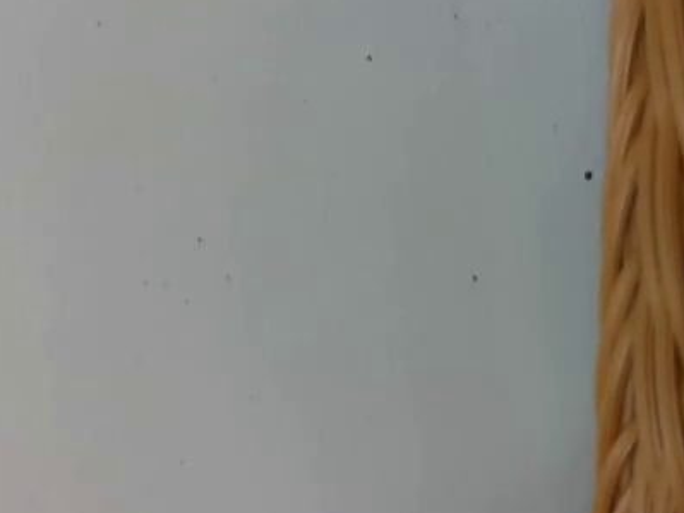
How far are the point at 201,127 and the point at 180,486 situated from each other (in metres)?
0.075

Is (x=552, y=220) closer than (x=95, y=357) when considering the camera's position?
No

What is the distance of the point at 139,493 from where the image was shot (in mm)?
212

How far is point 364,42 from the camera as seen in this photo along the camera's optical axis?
246 mm

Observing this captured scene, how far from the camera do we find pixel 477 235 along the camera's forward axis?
0.833 feet

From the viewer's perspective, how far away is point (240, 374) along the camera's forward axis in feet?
0.735

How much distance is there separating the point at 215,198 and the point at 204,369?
0.036 meters

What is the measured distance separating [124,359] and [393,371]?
62 millimetres

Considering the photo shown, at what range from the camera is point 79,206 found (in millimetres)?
214

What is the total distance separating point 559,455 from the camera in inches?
10.14

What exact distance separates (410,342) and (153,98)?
78 mm

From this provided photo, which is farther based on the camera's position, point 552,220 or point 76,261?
point 552,220

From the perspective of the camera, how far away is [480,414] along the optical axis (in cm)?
25.0

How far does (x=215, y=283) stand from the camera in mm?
224

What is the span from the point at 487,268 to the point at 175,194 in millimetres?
79

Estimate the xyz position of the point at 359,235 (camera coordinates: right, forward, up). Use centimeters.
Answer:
(0.4, 24.0, 0.5)

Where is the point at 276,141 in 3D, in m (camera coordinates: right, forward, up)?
(-0.014, 0.234, 0.025)

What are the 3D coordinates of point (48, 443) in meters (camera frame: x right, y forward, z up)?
(-0.056, 0.206, -0.036)

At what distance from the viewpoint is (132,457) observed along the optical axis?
21.2 centimetres

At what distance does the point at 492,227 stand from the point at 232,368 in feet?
0.245
